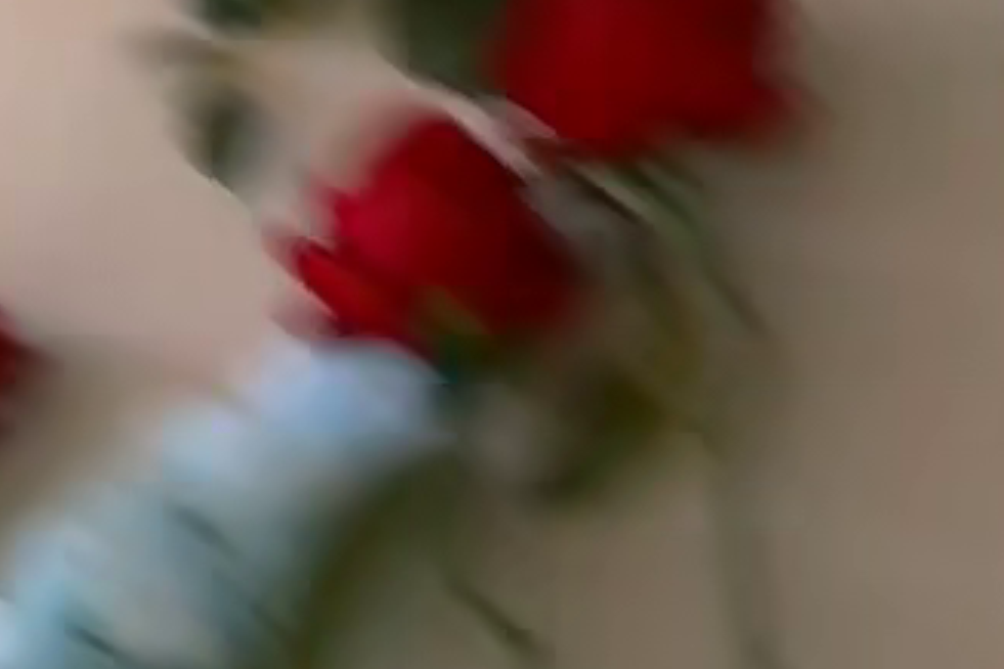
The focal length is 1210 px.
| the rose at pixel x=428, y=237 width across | 6.5 centimetres |
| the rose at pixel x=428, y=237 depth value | 32.8 centimetres |
